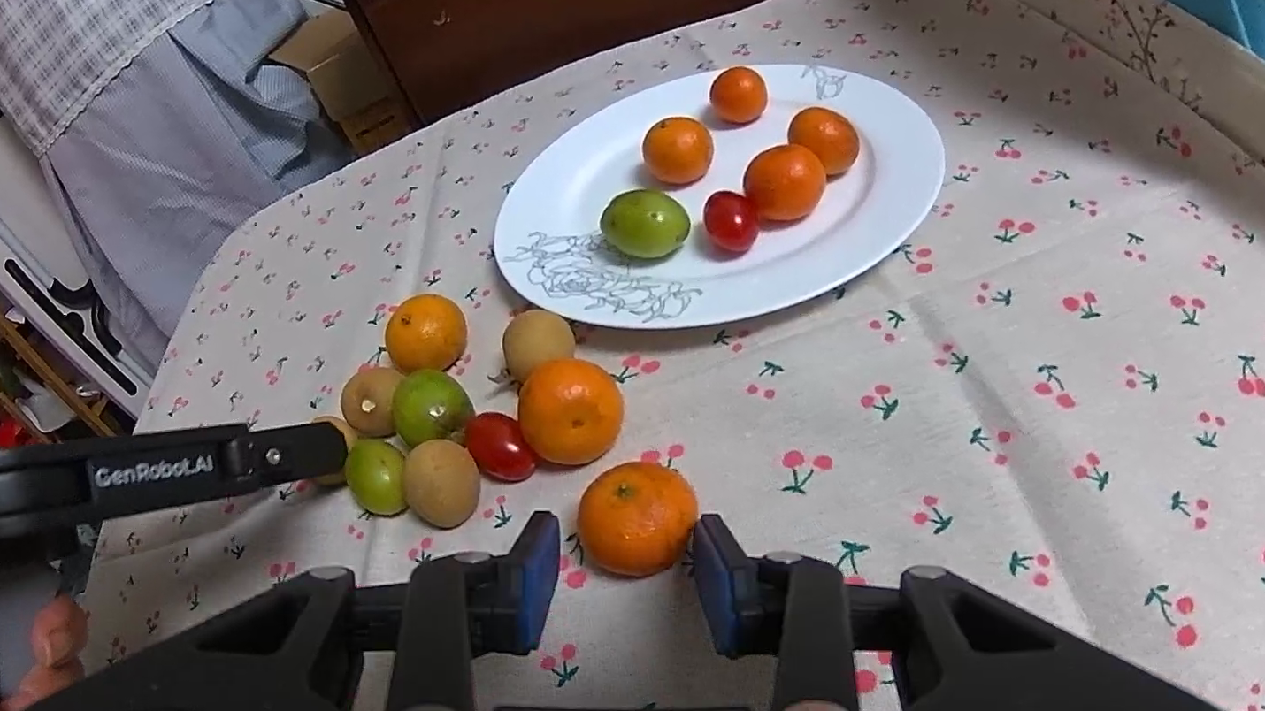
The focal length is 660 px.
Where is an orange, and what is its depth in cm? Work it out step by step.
Pixel: (637, 515)
Edge pixels: (615, 572), (656, 462)
Size in the image = sqrt((656 - 615)^2 + (572 - 462)^2) = 117 px
Real size: about 3.1 cm
Depth = focal length * real size / size in the image = 660 * 3.1 / 117 = 17.5 cm
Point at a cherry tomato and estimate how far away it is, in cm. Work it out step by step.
Pixel: (494, 439)
Edge pixels: (480, 414), (516, 481)
Size in the image = sqrt((516 - 480)^2 + (481 - 414)^2) = 76 px
Real size: about 2.5 cm
Depth = focal length * real size / size in the image = 660 * 2.5 / 76 = 21.7 cm
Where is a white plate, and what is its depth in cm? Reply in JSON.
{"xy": [553, 256], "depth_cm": 27.5}
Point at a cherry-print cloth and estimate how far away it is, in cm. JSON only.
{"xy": [1079, 399], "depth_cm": 16.2}
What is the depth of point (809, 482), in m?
0.179
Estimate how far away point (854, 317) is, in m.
0.213
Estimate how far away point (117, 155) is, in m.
0.533
